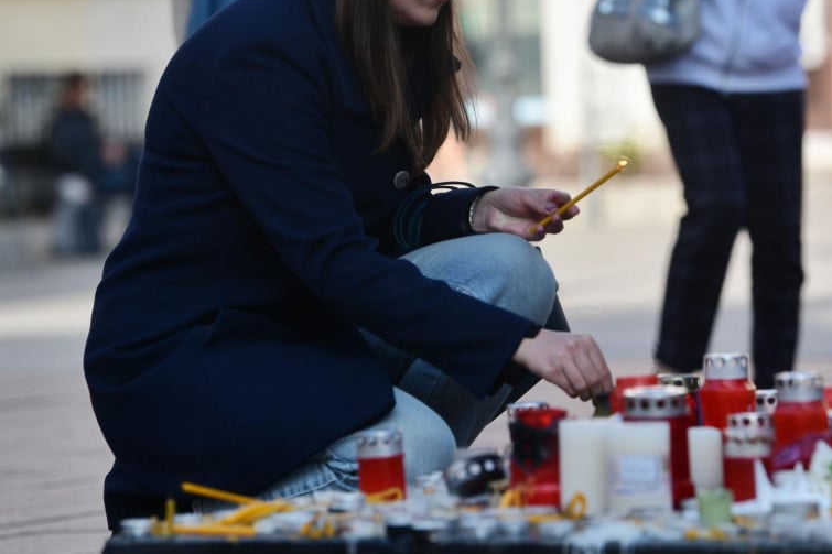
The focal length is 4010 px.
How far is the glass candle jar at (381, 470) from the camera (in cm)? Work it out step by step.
Opposite edges: (378, 429), (383, 502)
Real size: about 10.2 cm
Size in the image = sqrt((383 - 378)^2 + (502 - 429)^2) = 73 px
Distance from the camera = focal length * real size / size in the image = 4010 * 10.2 / 73 = 560.3 cm
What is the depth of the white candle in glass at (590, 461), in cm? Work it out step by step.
Opposite edges: (587, 418), (587, 517)
Real size: about 13.1 cm
Size in the image = 517 - 418 = 99 px
Distance from the camera = focal length * real size / size in the image = 4010 * 13.1 / 99 = 530.6 cm
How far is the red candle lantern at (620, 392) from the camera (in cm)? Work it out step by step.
Opposite edges: (611, 411), (656, 374)
Real size: about 9.1 cm
Size in the image = sqrt((656 - 611)^2 + (411 - 374)^2) = 58 px
Distance from the camera = focal length * real size / size in the image = 4010 * 9.1 / 58 = 629.2 cm
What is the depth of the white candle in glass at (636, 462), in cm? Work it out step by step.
Opposite edges: (640, 421), (640, 512)
Real size: about 12.0 cm
Size in the image = 512 - 421 = 91 px
Distance from the camera = focal length * real size / size in the image = 4010 * 12.0 / 91 = 528.8 cm
